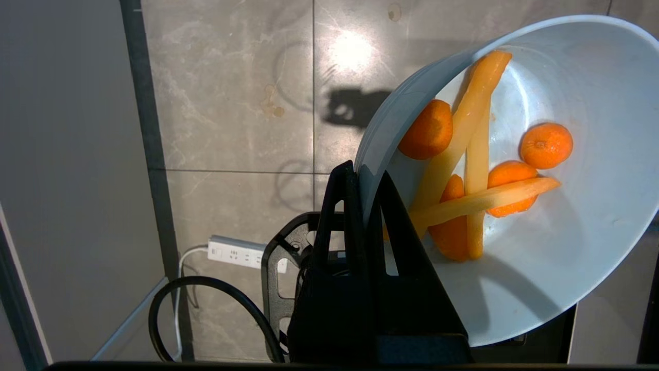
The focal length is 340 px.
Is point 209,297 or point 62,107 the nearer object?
point 62,107

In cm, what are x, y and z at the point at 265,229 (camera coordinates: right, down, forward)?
(-16.8, 10.1, 87.4)

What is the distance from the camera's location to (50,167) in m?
0.481

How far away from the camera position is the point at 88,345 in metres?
0.569

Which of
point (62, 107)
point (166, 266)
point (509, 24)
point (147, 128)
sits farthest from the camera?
point (166, 266)

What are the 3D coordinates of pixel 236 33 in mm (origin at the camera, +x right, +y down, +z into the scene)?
(-205, -343, 725)

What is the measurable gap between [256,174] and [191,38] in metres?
0.334

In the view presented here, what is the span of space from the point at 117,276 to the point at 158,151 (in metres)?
0.320

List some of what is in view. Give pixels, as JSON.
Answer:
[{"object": "dish", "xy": [581, 247]}]

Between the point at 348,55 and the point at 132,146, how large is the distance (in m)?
0.489

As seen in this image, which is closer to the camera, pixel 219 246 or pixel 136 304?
pixel 136 304

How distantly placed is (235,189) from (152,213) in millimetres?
193

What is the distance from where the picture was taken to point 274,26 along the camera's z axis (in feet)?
2.352

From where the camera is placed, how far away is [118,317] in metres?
0.645

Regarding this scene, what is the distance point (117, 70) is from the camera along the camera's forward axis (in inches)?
24.28

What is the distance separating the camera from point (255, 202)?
33.46 inches

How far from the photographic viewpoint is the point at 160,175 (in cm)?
83.9

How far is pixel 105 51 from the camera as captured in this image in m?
0.585
